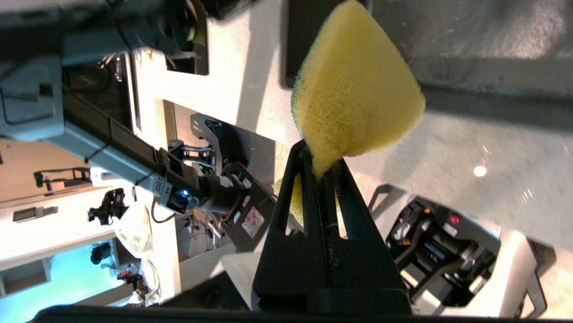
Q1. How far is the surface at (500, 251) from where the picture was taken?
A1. ~0.833 m.

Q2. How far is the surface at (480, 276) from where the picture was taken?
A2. ~0.961 m.

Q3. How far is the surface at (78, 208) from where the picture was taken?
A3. ~3.075 m.

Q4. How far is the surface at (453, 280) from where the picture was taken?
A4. ~1.074 m.

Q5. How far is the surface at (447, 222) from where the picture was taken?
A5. ~0.944 m.

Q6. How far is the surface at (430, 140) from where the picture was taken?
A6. ~0.327 m.

